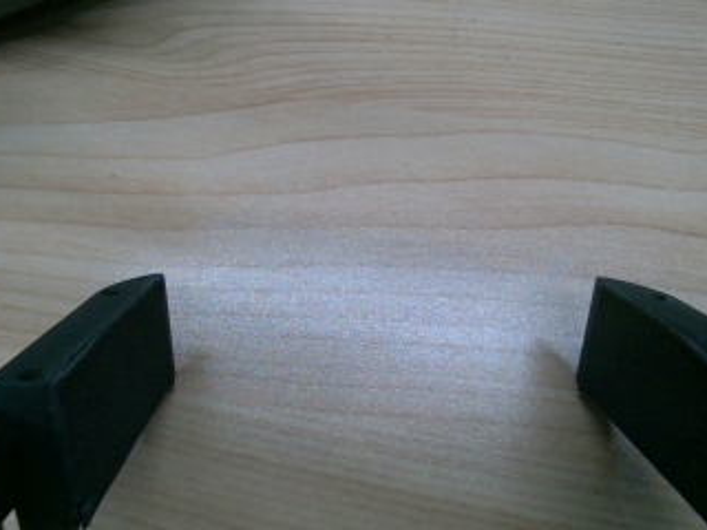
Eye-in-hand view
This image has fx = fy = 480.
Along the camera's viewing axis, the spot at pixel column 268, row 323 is 13.1 centimeters out.
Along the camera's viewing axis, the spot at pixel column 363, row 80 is 17.5 centimeters out.
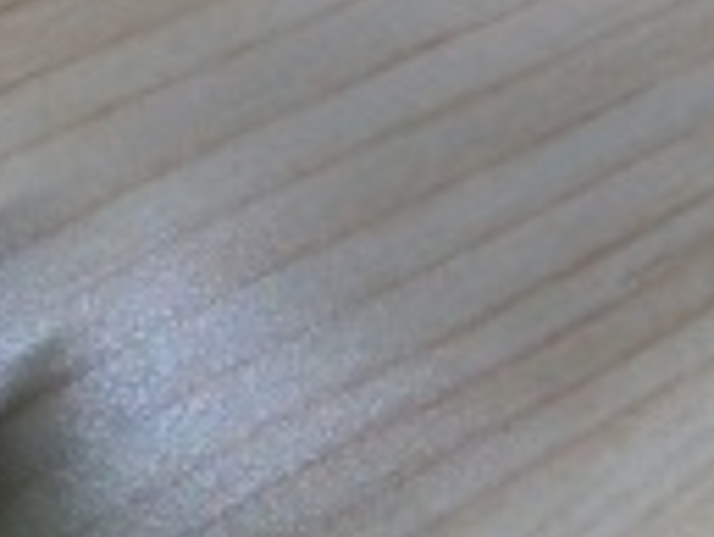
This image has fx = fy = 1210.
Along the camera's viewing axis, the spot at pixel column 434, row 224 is 10.9 centimeters out.
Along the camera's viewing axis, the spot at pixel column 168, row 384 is 10.3 centimeters out.
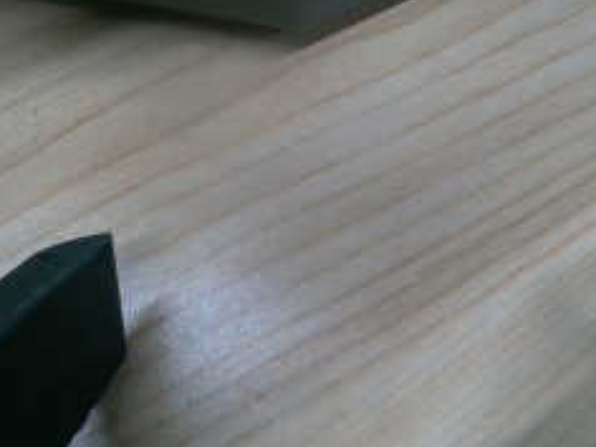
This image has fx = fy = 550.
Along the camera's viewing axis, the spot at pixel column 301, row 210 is 11.2 centimeters out.
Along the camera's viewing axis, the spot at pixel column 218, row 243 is 10.9 centimeters out.
